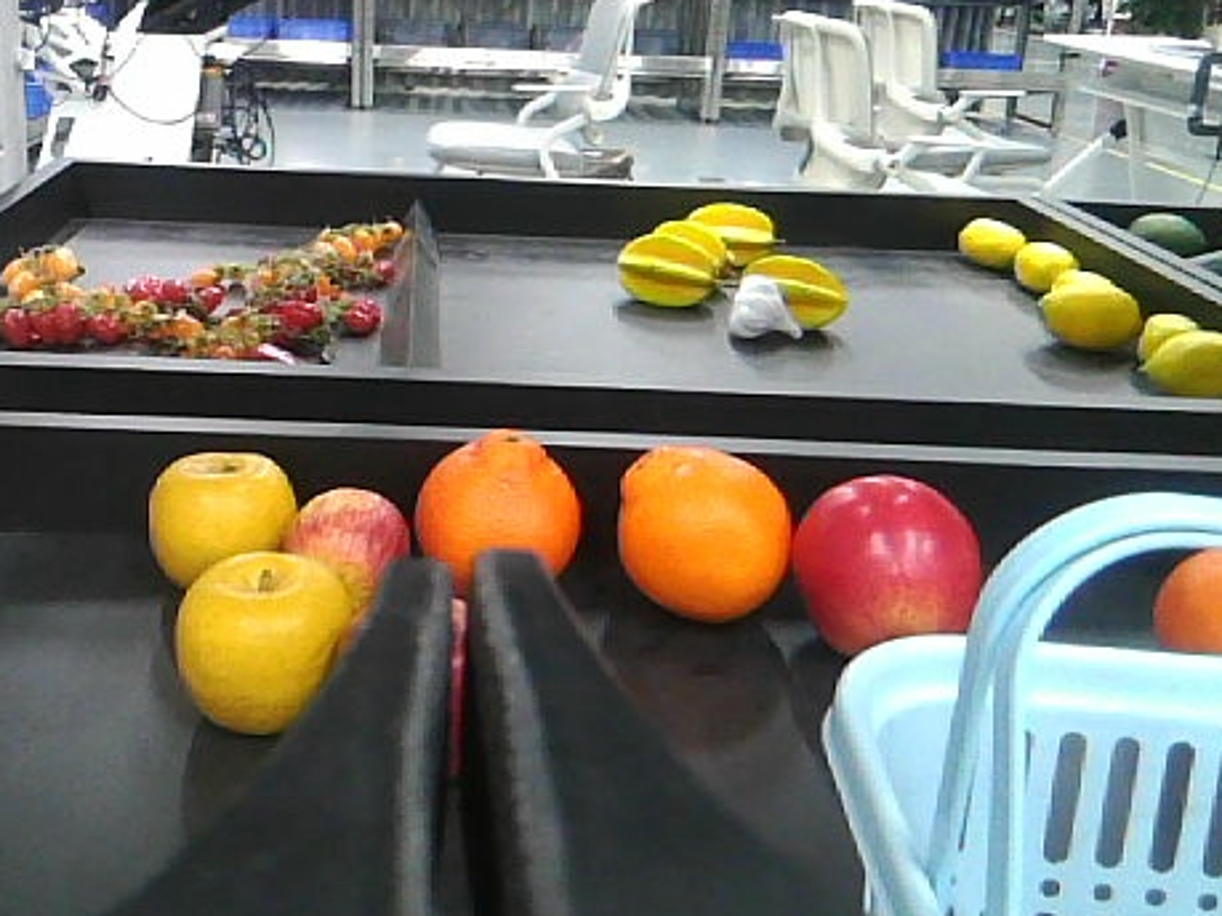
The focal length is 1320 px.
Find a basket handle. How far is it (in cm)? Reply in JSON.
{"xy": [1050, 568], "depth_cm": 28.6}
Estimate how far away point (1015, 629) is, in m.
0.290
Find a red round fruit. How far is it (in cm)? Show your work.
Position in the image: (882, 549)
Endpoints: (798, 577), (978, 541)
Apparent size = sqrt((978 - 798)^2 + (577 - 541)^2) = 184 px
Actual size: about 9.1 cm
Distance = focal length * actual size / apparent size = 1320 * 9.1 / 184 = 65.3 cm
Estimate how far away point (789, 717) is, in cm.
64.1
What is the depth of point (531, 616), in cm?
10.5
